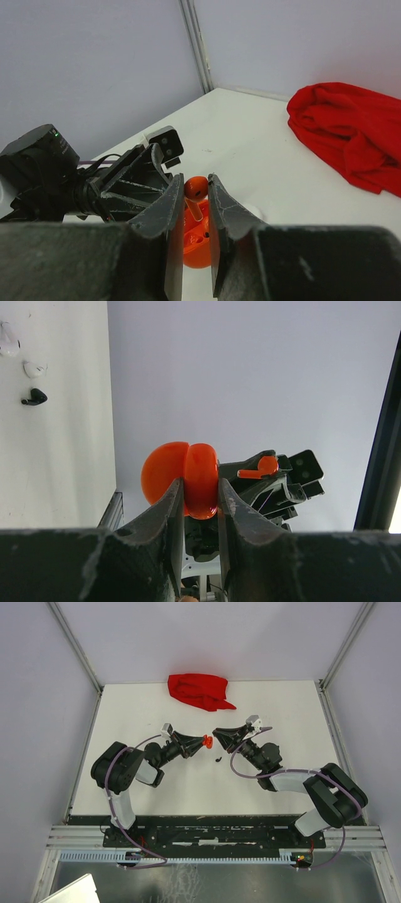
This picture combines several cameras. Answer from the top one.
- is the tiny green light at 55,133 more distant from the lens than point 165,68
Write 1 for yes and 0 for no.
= 0
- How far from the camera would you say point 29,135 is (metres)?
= 0.280
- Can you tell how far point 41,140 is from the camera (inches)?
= 10.2
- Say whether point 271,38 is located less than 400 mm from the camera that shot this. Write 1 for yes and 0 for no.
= 0
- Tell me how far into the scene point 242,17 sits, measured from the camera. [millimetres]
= 625
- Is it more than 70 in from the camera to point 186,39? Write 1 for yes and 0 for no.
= 0
